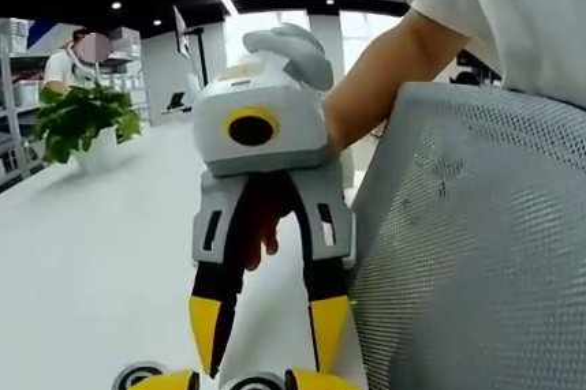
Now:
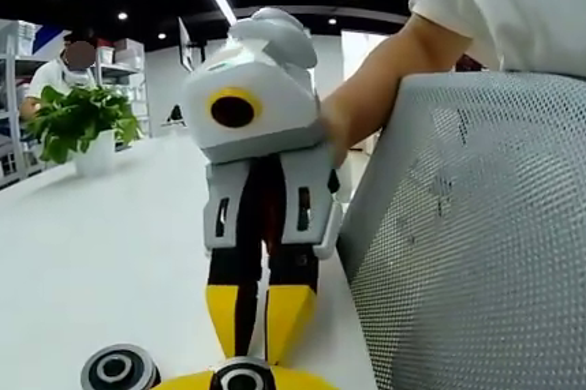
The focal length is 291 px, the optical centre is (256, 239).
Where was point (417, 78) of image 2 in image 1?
[416, 86]
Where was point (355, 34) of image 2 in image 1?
[354, 14]
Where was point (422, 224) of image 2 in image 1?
[420, 232]
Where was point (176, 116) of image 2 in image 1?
[177, 104]
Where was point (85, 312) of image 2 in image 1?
[104, 324]
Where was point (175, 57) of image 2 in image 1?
[172, 44]
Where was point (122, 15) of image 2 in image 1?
[115, 4]
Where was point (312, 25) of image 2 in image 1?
[309, 5]
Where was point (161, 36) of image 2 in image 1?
[157, 22]
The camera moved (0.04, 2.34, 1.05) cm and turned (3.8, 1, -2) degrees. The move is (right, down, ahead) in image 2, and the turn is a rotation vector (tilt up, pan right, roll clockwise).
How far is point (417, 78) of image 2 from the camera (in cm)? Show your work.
Match in image 1: (416, 86)
Lens distortion: too large to triangulate
Depth by eye: about 21.4 cm
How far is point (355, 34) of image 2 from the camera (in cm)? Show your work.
Match in image 1: (354, 14)
Lens distortion: too large to triangulate
Depth by eye: about 405.5 cm
